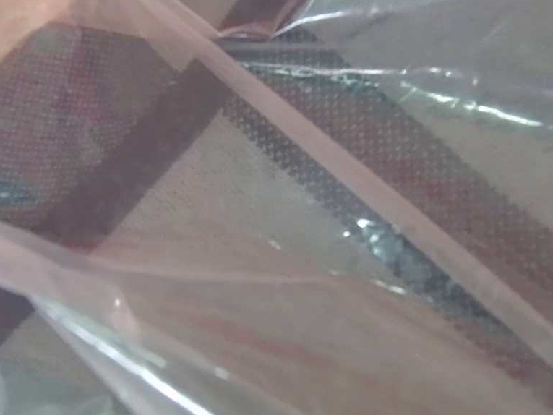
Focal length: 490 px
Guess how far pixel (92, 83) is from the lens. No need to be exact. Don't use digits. Four inches.
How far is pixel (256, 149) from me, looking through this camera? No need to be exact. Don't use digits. Four inches.
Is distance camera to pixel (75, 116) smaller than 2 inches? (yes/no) No.
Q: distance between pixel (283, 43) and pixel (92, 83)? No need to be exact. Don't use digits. Two inches.
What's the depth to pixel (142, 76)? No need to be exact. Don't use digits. Four inches.
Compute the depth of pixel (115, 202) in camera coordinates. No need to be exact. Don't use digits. Four inches.
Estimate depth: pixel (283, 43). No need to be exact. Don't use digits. Four inches.
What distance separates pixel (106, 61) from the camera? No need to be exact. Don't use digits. Four inches.
